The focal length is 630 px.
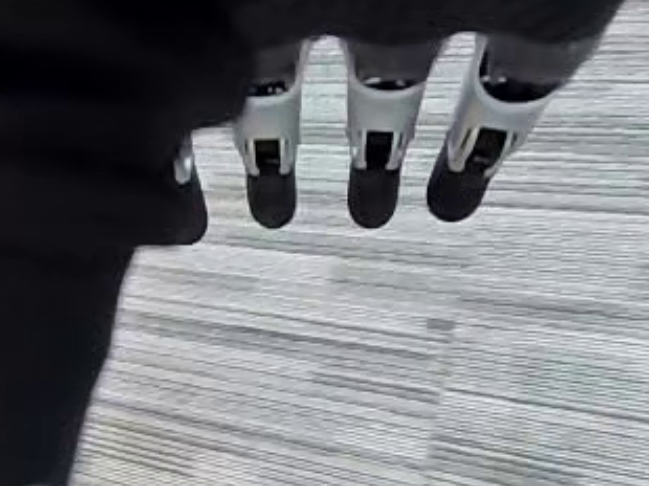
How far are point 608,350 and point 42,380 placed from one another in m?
0.62

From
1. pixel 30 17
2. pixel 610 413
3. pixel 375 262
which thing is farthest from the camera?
pixel 375 262

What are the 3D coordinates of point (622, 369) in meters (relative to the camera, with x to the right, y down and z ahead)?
(0.273, 0.117, 0.586)

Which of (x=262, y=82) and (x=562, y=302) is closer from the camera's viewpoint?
(x=262, y=82)

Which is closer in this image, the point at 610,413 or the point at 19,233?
the point at 19,233

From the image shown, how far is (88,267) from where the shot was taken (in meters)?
0.06

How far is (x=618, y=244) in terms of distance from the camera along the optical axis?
0.65 metres

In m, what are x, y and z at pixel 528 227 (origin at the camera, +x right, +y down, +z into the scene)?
(0.210, -0.013, 0.684)

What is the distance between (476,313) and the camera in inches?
25.66

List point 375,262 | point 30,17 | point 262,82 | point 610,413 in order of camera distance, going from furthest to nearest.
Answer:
point 375,262
point 610,413
point 262,82
point 30,17

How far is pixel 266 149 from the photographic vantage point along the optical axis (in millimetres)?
168

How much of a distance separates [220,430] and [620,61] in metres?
0.59

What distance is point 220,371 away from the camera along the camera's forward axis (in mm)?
701

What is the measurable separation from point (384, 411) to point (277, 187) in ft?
1.57

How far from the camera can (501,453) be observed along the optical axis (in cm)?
57.4

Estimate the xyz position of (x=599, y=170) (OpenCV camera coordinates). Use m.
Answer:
(0.280, -0.069, 0.695)

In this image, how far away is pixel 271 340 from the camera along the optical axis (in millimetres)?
703

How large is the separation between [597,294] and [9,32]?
2.132 ft

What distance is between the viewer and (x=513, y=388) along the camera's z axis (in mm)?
602

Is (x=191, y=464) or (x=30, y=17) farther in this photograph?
(x=191, y=464)

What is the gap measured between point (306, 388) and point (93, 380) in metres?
0.61

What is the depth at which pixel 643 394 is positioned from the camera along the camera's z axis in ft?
1.86

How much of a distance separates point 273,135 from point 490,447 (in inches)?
19.68
